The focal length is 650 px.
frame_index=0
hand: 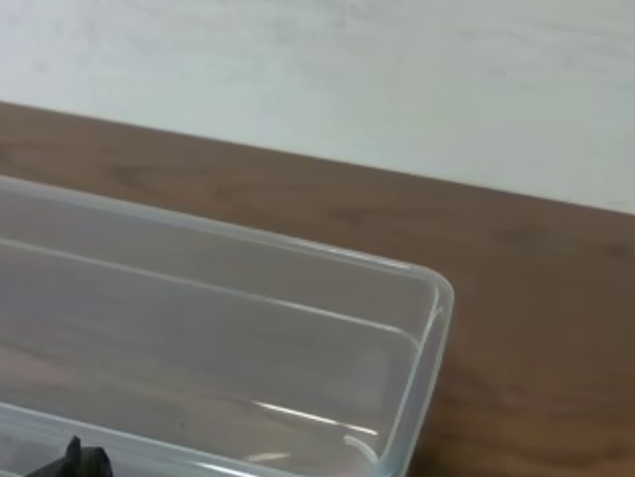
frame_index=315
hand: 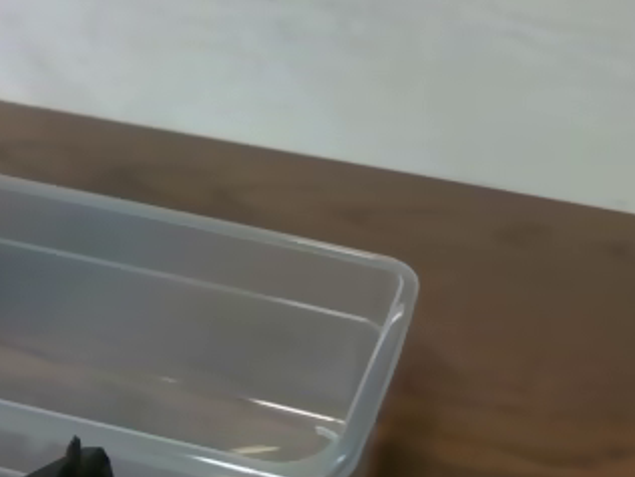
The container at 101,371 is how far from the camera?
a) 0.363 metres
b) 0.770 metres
a
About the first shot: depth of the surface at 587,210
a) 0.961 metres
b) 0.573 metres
b
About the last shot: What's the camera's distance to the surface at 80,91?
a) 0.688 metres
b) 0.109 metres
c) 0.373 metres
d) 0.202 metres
a
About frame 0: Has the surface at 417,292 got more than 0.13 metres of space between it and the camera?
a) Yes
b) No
a
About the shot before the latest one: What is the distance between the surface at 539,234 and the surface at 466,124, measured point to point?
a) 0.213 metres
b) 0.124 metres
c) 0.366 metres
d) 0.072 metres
b
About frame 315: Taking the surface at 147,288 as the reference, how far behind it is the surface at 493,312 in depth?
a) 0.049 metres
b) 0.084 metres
b
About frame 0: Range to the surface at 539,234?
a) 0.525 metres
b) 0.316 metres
a
